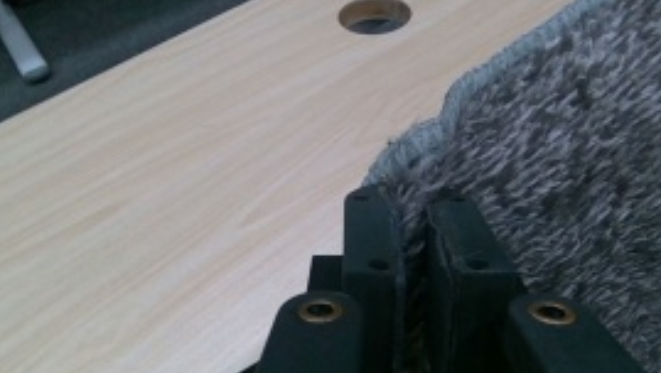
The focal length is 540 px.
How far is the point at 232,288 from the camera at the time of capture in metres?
0.233

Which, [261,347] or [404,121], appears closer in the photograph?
[261,347]

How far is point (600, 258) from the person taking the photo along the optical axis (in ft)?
0.375

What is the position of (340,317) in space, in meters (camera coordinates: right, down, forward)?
(0.001, 0.017, 0.068)

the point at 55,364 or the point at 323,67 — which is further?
the point at 323,67

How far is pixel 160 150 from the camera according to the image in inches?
11.80

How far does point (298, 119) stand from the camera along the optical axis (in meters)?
0.306

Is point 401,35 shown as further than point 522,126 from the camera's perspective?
Yes

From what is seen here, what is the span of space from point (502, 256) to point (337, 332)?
0.029 meters

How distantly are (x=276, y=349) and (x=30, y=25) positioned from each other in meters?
2.056

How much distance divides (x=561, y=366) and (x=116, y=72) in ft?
1.164

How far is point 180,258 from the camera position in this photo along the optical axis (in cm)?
24.7

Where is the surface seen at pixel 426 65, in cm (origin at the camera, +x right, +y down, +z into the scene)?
(5.9, -7.5, 32.8)

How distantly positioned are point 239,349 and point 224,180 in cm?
9.6

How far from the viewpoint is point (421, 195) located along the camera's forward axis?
98 millimetres

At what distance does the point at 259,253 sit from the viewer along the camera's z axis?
244 millimetres

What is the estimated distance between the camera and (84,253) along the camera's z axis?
0.256 m

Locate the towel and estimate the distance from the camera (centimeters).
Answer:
(625, 155), 10.7 centimeters
